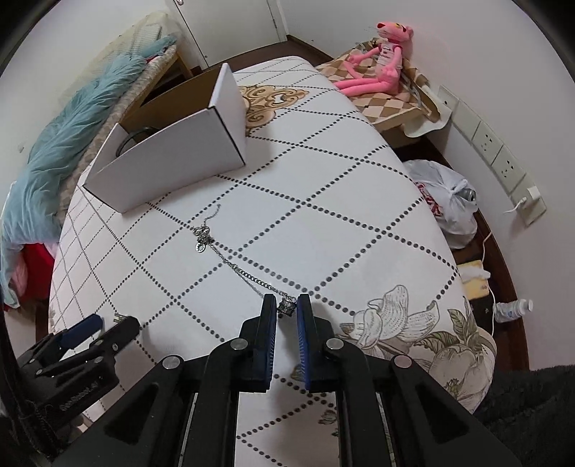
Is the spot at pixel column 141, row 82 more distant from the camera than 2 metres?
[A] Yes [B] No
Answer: B
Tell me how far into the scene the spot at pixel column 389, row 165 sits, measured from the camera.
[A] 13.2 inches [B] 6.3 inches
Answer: B
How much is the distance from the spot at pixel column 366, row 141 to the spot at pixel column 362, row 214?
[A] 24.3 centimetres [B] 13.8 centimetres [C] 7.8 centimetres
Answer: C
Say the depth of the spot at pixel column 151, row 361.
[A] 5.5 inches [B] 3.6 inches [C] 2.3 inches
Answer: A
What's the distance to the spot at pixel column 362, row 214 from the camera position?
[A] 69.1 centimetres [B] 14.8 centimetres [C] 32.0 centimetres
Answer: B
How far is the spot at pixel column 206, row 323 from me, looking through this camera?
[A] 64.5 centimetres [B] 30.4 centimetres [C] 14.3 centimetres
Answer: C
